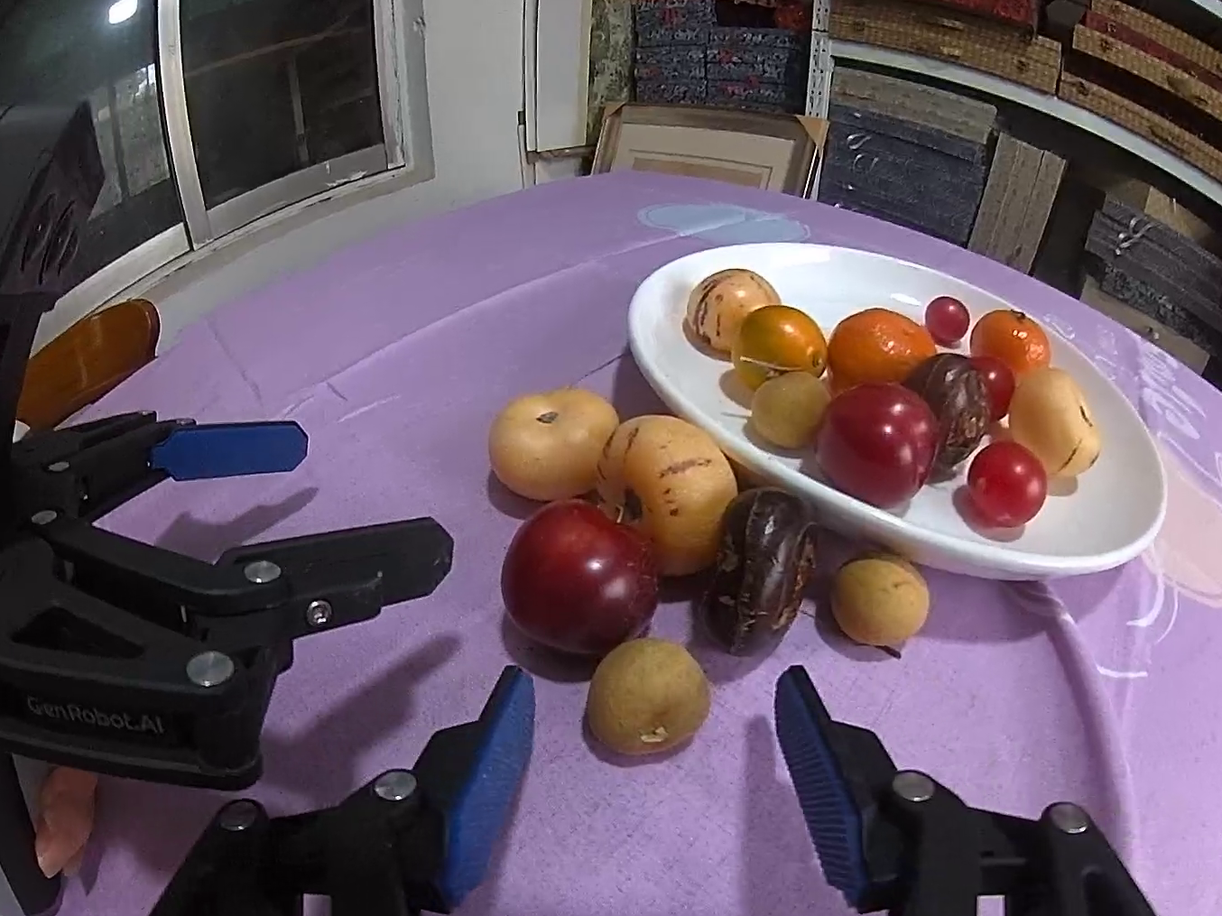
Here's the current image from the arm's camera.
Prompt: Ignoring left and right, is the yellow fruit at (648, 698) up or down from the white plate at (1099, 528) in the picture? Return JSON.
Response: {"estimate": "down"}

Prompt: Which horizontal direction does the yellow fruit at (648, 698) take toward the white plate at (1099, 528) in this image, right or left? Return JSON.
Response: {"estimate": "right"}

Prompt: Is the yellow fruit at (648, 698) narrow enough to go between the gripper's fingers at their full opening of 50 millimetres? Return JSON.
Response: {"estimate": true}

